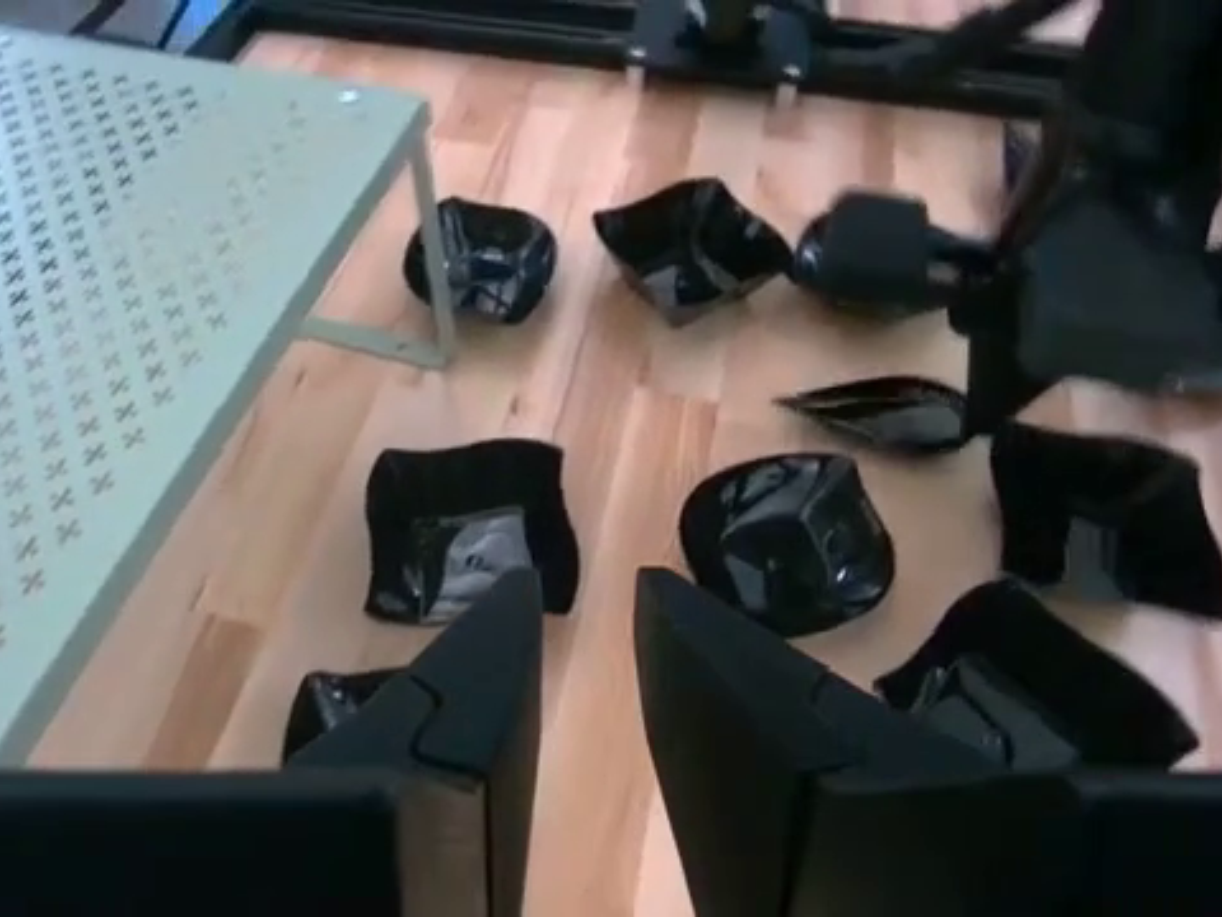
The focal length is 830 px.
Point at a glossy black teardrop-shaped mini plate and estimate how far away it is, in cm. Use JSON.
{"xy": [899, 411], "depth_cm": 41.0}
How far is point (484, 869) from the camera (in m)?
0.057
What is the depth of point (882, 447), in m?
0.412
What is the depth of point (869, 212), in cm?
35.2
